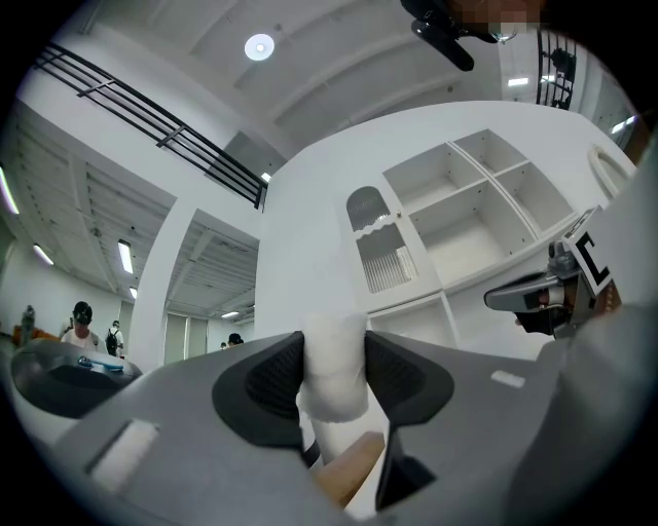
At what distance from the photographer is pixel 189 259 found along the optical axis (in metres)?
1.778

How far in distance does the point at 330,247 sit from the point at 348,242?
37.9cm

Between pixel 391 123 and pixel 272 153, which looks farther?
pixel 272 153

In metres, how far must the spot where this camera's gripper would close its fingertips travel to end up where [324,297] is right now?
0.844

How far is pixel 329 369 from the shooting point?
0.254ft

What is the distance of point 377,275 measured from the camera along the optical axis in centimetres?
54.7

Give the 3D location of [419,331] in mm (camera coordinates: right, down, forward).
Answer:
(394, 318, 602)

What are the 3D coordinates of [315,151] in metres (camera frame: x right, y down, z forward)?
(-0.212, -1.401, 1.751)

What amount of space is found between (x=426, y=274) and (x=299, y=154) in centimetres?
236.3

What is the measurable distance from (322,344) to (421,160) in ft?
3.046

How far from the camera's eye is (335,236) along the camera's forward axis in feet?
3.419

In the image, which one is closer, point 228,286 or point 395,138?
point 395,138

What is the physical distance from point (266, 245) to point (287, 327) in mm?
892

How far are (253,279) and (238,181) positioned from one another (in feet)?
6.355

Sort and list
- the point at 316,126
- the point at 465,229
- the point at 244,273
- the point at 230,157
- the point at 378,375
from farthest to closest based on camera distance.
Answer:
the point at 316,126, the point at 244,273, the point at 230,157, the point at 465,229, the point at 378,375

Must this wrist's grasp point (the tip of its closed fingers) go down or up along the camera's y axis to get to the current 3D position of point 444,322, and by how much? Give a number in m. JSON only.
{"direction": "down", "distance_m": 0.187}

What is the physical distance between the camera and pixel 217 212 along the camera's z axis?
1.296 m

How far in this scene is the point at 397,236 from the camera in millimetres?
553

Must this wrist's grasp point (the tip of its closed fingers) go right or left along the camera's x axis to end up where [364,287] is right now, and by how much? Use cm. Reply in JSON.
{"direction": "right", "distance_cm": 11.4}

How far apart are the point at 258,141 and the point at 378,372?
3922mm

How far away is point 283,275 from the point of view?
1.219 meters

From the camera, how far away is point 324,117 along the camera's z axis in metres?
3.110

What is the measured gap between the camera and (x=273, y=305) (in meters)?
1.171

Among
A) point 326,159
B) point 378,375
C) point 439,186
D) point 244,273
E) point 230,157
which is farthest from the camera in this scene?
point 244,273

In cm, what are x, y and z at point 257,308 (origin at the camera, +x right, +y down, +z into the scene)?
(-66.7, 44.0, 128.7)

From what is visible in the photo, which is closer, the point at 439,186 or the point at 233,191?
the point at 439,186

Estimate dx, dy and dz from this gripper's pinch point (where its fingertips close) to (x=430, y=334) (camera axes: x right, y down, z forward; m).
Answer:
(0.422, 0.272, 0.462)
